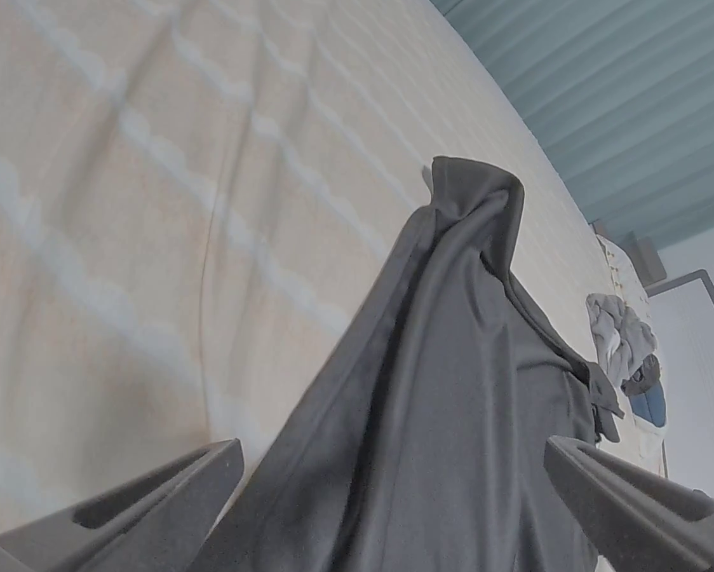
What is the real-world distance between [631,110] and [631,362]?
128.1 cm

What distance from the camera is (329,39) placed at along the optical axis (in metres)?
0.303

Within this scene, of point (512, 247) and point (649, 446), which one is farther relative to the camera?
point (649, 446)

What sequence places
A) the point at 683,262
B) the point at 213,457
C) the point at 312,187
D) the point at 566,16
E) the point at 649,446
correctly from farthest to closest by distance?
the point at 683,262, the point at 566,16, the point at 649,446, the point at 312,187, the point at 213,457

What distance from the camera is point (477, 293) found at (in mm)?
292

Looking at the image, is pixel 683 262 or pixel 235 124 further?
pixel 683 262

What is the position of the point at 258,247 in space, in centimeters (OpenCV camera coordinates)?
(-5.3, -2.0, 17.2)

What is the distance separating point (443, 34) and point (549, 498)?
104.7 centimetres

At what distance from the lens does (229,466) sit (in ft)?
0.304

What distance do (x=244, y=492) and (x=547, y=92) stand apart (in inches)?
66.63

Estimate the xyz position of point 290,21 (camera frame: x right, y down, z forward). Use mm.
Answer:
(-70, -256, 267)

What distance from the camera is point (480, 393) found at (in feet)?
0.800

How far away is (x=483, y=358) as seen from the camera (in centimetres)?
26.4

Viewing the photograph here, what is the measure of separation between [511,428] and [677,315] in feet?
5.366

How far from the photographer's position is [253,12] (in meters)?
0.234

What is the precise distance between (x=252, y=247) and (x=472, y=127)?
0.497 metres

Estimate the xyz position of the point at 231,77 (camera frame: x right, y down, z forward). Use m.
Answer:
(-0.088, -0.141, 0.196)

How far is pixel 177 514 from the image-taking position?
0.209 feet

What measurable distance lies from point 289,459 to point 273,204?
0.448ft

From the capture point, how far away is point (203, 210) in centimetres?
15.9

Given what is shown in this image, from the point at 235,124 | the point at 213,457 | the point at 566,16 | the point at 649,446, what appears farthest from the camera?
the point at 566,16

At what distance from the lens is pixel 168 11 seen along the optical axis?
0.176 metres

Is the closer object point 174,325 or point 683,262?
point 174,325
